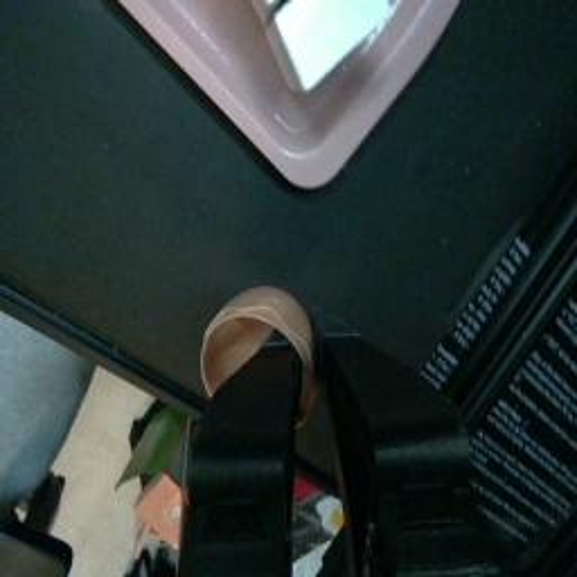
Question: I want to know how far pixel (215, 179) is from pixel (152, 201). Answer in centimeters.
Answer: 3.9 centimeters

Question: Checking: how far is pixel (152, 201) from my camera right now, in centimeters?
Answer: 20.8 centimeters

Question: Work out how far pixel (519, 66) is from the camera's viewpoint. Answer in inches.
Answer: 8.1 inches

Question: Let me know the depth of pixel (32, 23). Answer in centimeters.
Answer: 17.8 centimeters

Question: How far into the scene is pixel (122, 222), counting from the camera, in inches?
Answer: 8.3 inches

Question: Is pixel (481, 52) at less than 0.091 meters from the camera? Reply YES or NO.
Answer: NO

